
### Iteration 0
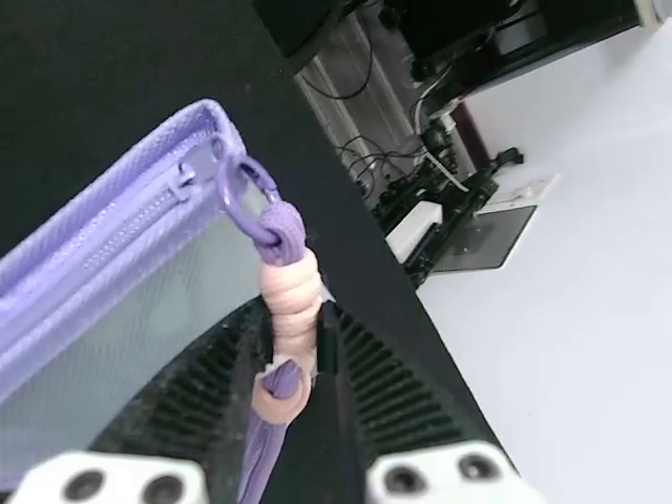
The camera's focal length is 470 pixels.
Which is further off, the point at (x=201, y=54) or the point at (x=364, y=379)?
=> Farther: the point at (x=201, y=54)

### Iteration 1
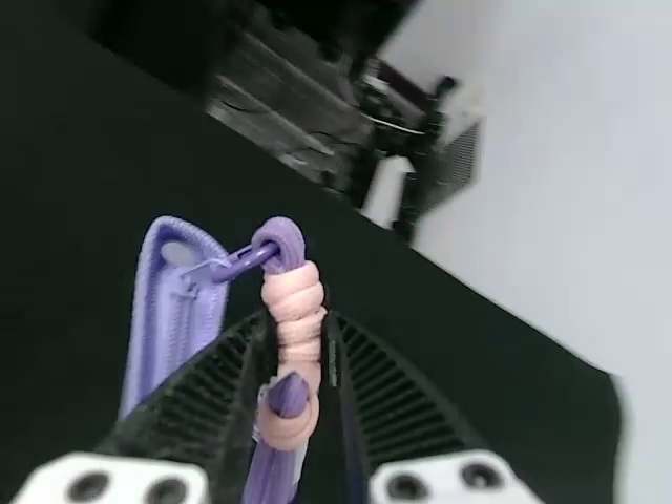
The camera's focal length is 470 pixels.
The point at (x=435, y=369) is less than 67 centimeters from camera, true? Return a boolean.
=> true
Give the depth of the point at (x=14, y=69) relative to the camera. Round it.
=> Its depth is about 36 centimeters.
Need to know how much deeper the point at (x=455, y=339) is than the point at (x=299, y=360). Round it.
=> Roughly 35 centimeters farther from the camera.

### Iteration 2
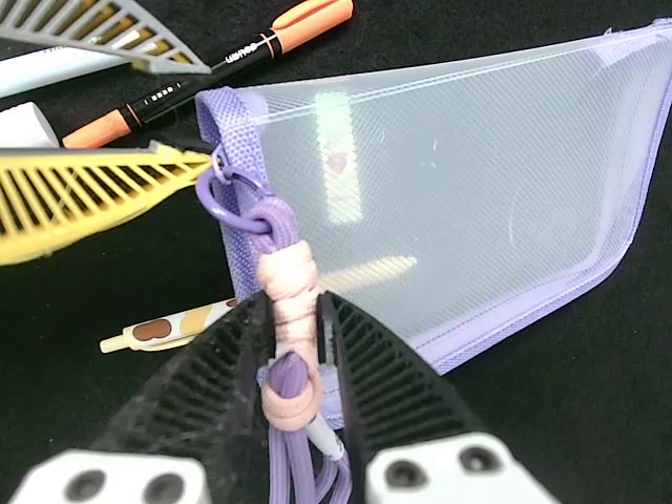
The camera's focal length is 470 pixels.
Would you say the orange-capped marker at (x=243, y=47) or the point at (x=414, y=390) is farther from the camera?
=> That's the orange-capped marker at (x=243, y=47).
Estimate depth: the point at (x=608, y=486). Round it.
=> The depth is 25 centimeters.
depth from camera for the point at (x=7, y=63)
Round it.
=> Approximately 19 centimeters.
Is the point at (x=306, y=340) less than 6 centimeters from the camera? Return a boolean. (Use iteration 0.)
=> false
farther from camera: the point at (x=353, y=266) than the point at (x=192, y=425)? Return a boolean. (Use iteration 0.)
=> true

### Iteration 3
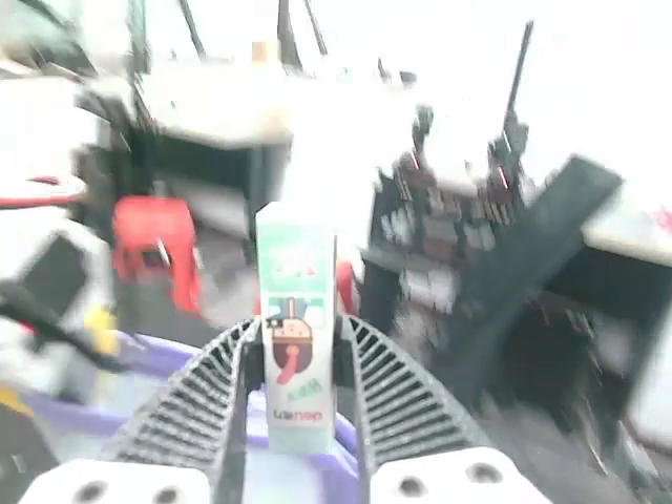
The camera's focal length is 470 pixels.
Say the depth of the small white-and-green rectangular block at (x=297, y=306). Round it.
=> Around 12 centimeters.

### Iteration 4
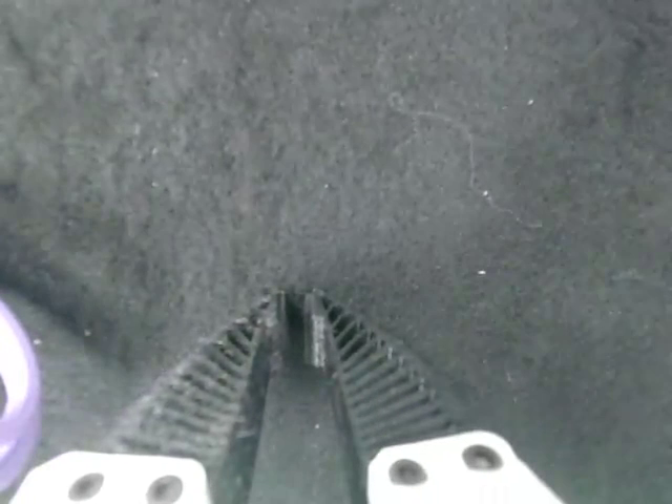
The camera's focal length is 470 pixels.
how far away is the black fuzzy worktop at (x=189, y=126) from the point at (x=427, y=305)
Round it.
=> Just about 8 centimeters.
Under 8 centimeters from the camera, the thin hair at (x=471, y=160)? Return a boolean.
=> false
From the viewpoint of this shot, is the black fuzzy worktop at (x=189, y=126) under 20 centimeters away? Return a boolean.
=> true
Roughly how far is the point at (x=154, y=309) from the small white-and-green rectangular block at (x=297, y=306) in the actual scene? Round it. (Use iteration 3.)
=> Approximately 47 centimeters.
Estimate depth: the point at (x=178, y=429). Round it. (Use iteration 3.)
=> Roughly 9 centimeters.
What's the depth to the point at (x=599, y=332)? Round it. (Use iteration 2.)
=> That's 26 centimeters.
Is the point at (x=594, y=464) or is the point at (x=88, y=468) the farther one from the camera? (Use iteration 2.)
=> The point at (x=594, y=464) is farther.
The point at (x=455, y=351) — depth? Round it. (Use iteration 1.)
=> 48 centimeters.
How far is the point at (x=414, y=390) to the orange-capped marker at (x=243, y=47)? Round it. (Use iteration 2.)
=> Estimated: 18 centimeters.
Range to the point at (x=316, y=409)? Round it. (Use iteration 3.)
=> 13 centimeters, roughly.
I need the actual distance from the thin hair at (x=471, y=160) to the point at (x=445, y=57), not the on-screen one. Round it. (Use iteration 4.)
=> Roughly 3 centimeters in a straight line.
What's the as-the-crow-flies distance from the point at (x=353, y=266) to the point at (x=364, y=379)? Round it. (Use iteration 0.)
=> approx 26 centimeters
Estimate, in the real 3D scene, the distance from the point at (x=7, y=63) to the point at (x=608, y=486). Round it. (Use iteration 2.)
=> I'd say 35 centimeters.
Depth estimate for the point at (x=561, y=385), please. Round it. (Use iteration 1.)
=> Somewhere near 53 centimeters.
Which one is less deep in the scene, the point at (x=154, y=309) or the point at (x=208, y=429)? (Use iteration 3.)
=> The nearer one is the point at (x=208, y=429).
